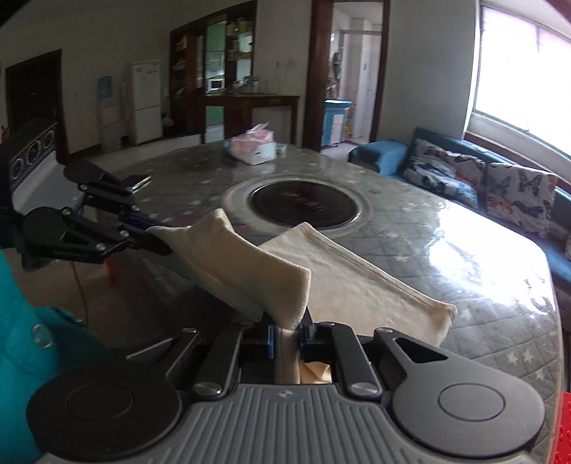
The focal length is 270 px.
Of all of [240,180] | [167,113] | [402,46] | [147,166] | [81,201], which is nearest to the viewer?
[81,201]

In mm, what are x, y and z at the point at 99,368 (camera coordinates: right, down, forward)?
(-51, 33, 53)

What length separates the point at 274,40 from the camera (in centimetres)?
230.6

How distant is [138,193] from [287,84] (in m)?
2.592

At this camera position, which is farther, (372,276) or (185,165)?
(185,165)

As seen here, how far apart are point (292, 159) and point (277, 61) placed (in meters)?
2.436

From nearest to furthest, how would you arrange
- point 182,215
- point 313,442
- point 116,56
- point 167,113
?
1. point 313,442
2. point 182,215
3. point 116,56
4. point 167,113

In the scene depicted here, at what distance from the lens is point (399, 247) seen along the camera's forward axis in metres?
0.432

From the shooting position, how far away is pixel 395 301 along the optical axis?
1.059 feet

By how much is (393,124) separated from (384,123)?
0.296 feet

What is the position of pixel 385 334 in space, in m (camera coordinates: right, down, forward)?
(0.037, 0.032, 0.089)

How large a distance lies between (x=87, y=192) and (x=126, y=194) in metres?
0.045

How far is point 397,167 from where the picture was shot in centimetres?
175.9

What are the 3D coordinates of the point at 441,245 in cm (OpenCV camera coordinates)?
(30.2, -0.5, 44.8)

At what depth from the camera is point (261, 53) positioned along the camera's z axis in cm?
249.1

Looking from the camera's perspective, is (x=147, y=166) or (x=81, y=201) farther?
(x=147, y=166)

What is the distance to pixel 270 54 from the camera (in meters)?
2.432

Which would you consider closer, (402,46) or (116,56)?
(402,46)

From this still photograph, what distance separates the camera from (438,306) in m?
0.308

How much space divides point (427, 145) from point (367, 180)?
1464 mm

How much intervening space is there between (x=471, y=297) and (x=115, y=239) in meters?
0.468

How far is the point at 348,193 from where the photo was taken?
611mm

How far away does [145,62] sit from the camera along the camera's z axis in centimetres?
291.6
